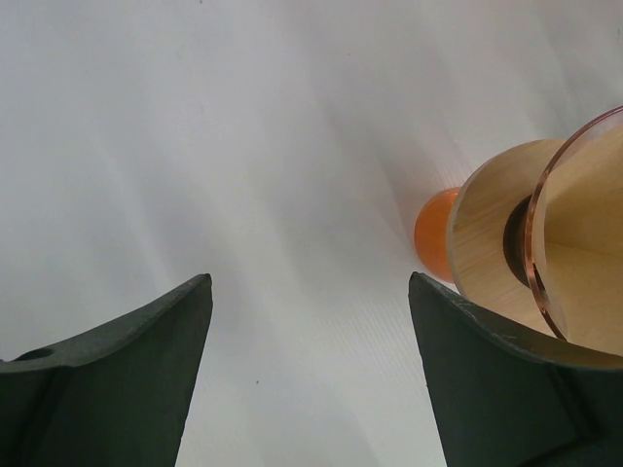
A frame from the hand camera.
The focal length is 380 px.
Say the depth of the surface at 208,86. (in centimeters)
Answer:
Estimated at 35.6 centimeters.
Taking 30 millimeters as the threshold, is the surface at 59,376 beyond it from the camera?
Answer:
yes
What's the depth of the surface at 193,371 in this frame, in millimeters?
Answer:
Maybe 128 millimeters.
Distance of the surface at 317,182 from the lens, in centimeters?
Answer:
Maybe 35.6 centimeters.
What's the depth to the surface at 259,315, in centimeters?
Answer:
35.6 centimeters.
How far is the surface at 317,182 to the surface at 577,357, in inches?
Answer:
Roughly 11.8 inches.
